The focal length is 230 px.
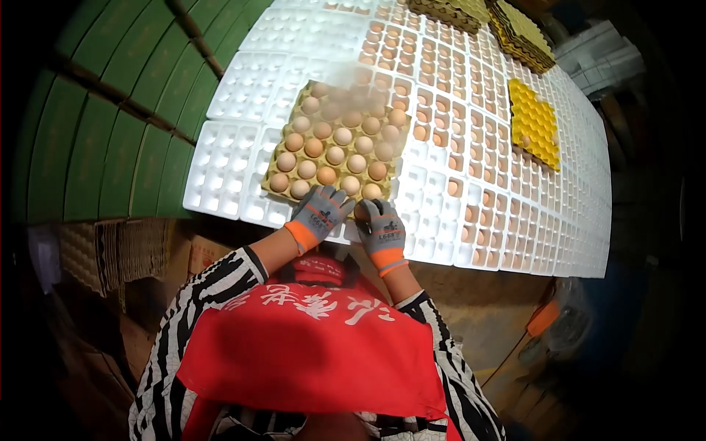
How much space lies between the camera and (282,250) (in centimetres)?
36.6

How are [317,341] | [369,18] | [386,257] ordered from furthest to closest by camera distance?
[369,18], [386,257], [317,341]

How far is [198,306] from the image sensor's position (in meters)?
0.239

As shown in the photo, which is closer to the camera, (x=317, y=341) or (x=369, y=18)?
(x=317, y=341)

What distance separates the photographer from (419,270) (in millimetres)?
1332

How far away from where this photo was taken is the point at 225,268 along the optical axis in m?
0.304

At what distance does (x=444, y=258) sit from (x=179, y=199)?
713 mm

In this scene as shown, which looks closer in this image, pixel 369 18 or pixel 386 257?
pixel 386 257

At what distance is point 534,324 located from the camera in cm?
163.5

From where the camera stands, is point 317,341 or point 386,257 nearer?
point 317,341

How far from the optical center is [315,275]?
41.8 cm

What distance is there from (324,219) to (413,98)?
0.424 meters

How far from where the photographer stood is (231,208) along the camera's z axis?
51.4 cm

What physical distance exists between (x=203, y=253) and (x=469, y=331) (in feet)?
6.067

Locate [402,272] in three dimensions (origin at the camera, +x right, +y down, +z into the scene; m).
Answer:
(0.094, 0.113, 0.418)

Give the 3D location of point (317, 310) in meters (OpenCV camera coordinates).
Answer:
(-0.047, 0.122, 0.263)

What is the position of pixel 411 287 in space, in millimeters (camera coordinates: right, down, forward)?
(109, 141, 406)

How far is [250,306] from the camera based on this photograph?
9.19 inches

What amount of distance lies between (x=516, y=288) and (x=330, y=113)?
85.35 inches

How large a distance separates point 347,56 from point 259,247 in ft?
1.842

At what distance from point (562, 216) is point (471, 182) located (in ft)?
1.896

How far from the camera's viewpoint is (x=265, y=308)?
231 millimetres

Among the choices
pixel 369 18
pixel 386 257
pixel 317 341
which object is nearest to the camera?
pixel 317 341
